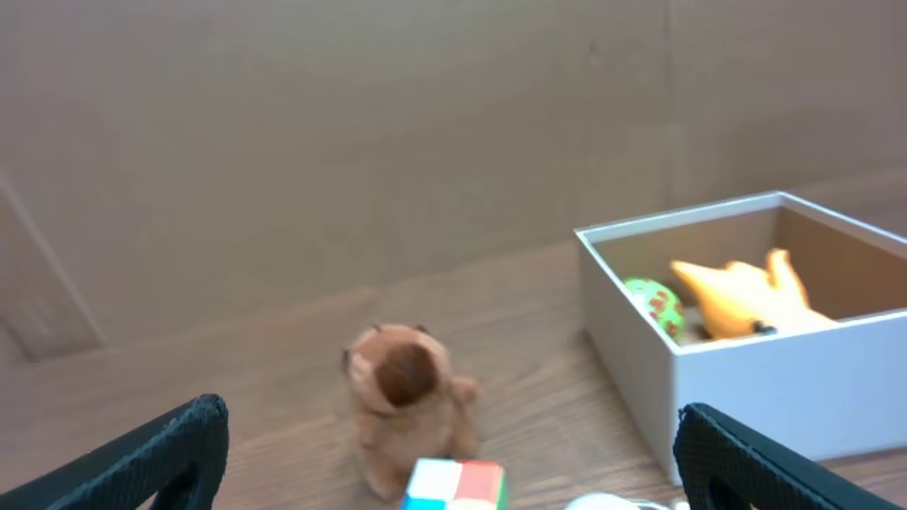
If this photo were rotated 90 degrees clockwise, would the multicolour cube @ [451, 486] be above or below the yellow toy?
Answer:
Above.
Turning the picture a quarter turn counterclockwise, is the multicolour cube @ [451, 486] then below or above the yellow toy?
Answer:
Below.
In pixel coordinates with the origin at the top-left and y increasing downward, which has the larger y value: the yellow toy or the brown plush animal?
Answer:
The brown plush animal.
